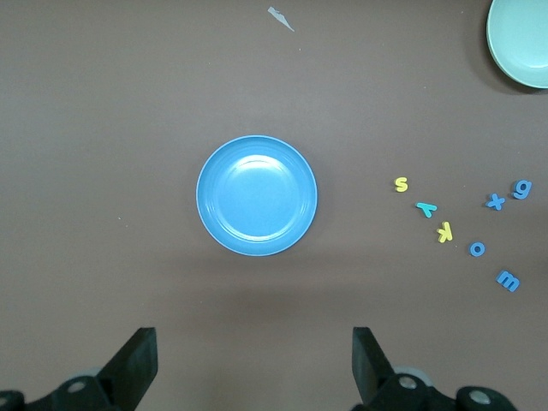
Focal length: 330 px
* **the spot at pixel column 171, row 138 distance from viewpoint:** 55.8 centimeters
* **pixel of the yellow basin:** yellow basin not visible
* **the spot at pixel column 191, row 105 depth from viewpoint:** 55.3 centimeters
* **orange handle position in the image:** orange handle not visible
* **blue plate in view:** yes
